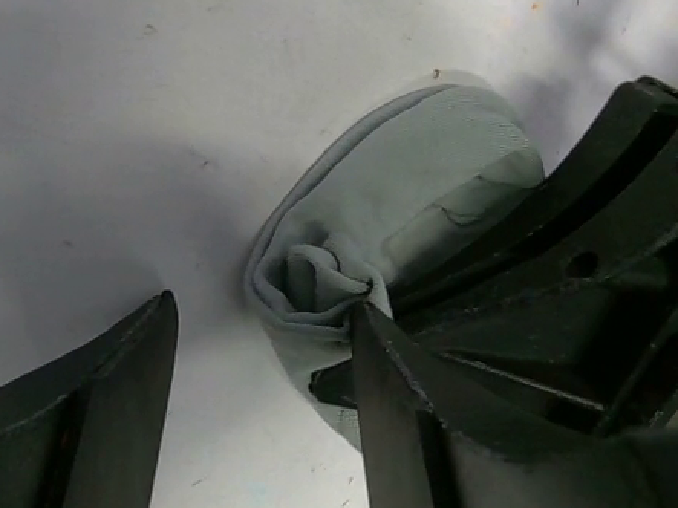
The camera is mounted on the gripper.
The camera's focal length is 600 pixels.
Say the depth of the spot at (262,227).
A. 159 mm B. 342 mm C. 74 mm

A.

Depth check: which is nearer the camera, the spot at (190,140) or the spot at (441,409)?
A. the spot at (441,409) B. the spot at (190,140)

A.

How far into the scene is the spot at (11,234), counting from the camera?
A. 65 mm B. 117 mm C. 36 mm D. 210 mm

B.

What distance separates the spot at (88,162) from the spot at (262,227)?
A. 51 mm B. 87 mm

A.

